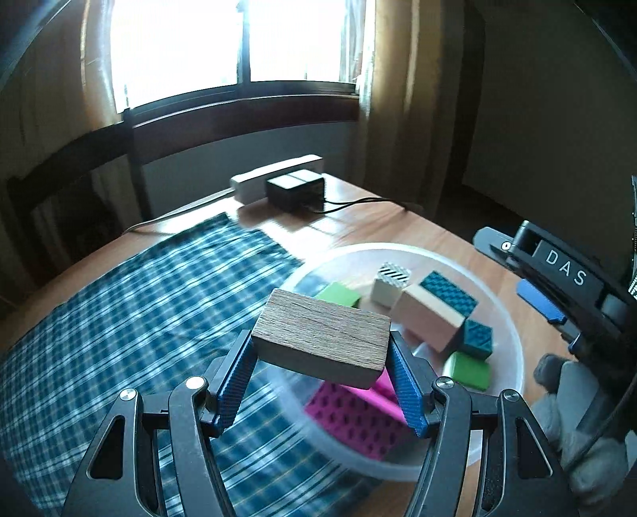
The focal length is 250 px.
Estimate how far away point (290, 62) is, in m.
0.674
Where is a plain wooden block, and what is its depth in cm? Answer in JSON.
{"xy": [310, 336], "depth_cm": 10.3}
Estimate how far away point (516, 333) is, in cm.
16.5
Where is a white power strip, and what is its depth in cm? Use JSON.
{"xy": [249, 185], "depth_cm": 36.3}
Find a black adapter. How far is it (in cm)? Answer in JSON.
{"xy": [299, 189], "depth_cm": 35.6}
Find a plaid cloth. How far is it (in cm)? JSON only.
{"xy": [149, 325], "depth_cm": 20.2}
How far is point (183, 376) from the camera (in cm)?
16.9
